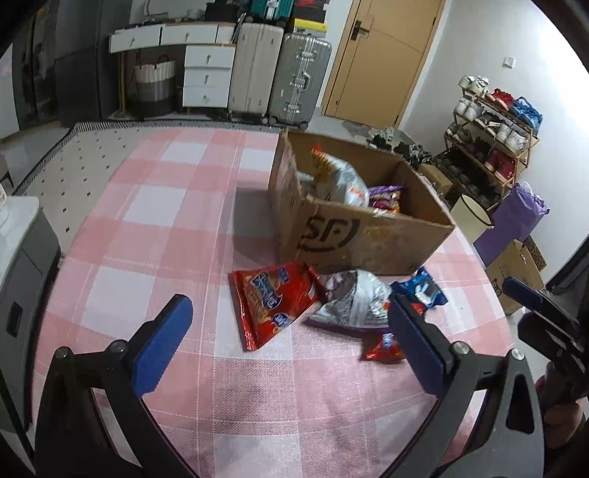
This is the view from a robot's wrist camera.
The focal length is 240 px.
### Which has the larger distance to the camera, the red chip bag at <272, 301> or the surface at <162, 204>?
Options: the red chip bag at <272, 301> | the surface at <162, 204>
the surface at <162, 204>

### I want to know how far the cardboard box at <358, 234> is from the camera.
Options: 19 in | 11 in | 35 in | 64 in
11 in

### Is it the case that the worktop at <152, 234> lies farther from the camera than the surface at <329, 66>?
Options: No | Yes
No

